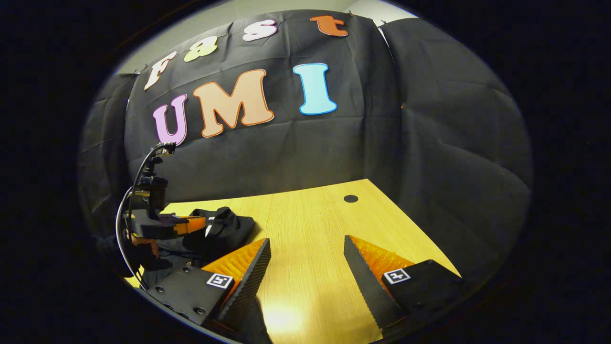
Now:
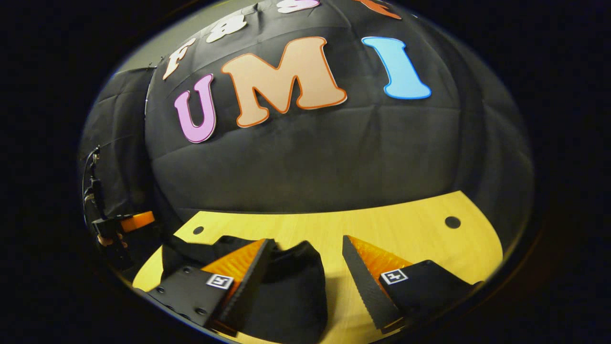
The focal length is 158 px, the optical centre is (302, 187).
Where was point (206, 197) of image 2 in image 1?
[176, 191]
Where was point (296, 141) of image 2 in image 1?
[239, 147]
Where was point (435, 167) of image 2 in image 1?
[344, 161]
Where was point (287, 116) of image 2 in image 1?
[234, 130]
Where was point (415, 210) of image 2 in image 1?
[324, 191]
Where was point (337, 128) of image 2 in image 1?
[266, 137]
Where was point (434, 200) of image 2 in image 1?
[340, 185]
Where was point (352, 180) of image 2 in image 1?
[277, 172]
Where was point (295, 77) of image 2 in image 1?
[241, 103]
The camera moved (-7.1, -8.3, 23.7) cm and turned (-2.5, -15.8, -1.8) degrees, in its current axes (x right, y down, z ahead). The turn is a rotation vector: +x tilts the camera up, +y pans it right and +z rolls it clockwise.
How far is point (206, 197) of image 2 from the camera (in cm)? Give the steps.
In image 1: (176, 191)
Lens distortion: too large to triangulate
Depth ~ 64.0 cm
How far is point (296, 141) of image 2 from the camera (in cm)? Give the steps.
In image 1: (239, 147)
Lens distortion: too large to triangulate
Depth ~ 45.6 cm
